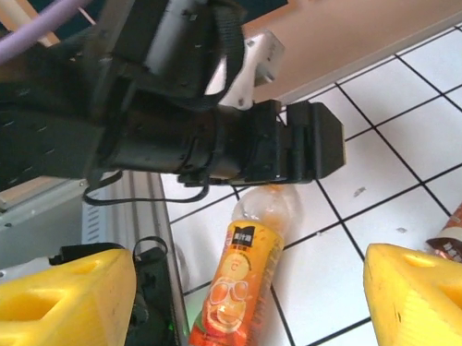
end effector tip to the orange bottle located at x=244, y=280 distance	27.0 cm
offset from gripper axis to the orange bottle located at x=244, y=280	0.2 cm right / 20.5 cm down
